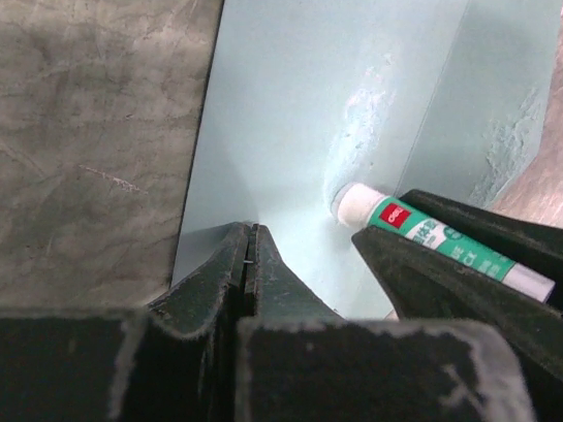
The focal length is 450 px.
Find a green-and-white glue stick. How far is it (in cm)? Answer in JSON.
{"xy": [363, 207], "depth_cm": 16.7}
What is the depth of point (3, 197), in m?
0.099
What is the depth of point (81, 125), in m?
0.102
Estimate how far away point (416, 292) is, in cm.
14.7
